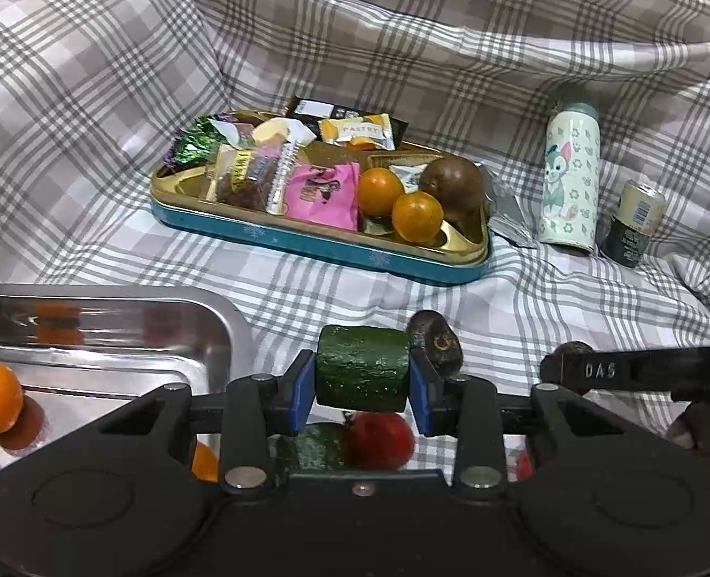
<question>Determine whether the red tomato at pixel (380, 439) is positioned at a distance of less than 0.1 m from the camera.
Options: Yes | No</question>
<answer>No</answer>
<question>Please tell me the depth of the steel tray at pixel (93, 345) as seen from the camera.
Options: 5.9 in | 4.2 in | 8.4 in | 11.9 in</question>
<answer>8.4 in</answer>
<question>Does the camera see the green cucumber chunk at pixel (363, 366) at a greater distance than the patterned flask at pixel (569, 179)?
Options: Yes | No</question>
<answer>No</answer>
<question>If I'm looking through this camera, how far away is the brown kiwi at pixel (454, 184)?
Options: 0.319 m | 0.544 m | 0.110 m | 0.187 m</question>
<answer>0.319 m</answer>
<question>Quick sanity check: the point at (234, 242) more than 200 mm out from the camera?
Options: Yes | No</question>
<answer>Yes</answer>
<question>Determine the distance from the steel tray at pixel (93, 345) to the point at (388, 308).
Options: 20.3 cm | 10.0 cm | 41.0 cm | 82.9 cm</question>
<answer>20.3 cm</answer>
